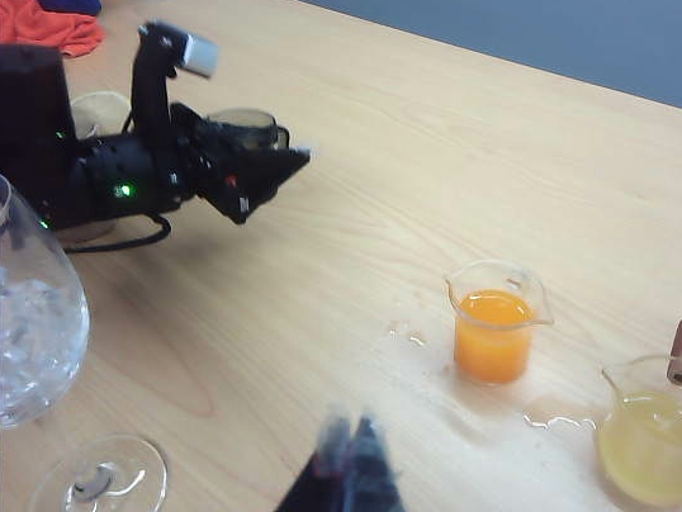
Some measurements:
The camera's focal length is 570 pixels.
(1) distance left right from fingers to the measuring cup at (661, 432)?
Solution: 147 mm right
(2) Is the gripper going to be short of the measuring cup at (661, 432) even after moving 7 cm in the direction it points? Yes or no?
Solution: yes
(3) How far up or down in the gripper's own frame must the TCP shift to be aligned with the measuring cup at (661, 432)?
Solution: 194 mm down
